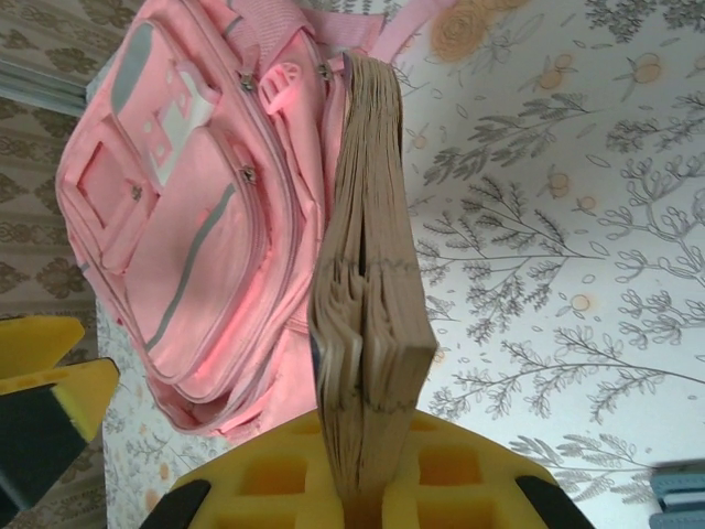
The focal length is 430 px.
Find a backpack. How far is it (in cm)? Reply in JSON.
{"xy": [194, 176], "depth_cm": 35.5}
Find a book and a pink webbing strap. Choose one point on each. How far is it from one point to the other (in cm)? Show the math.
Book: pixel (372, 341), depth ≈ 5.5 cm
Pink webbing strap: pixel (388, 49), depth ≈ 32.0 cm
Offset across the image ≈ 17.2 cm
Depth offset = 32.0 − 5.5 = 26.5 cm
Distance = √(offset across the image² + depth offset²) = √(17.2² + 26.5²) = 31.6 cm
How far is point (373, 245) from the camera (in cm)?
6.6
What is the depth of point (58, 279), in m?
0.694
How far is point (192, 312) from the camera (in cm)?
35.6
